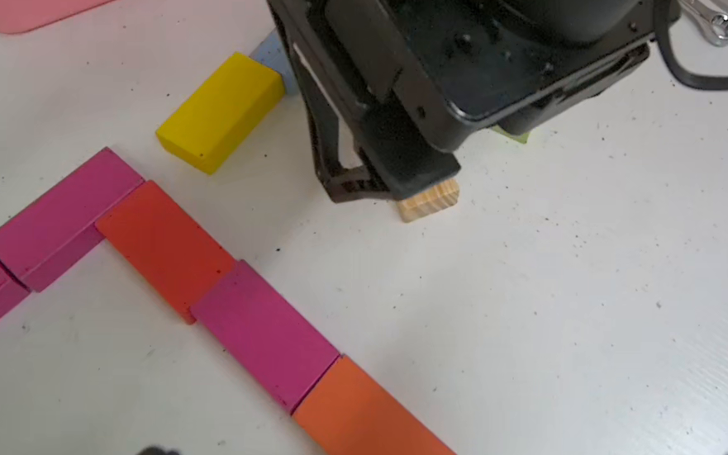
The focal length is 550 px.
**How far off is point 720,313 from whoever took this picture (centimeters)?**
Approximately 24.4 centimeters.

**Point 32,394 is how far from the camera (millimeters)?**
251 millimeters from the camera.

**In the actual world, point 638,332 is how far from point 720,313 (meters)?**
Just about 0.043 meters.

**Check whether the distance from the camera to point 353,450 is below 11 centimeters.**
Nope.

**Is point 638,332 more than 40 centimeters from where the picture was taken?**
Nope.

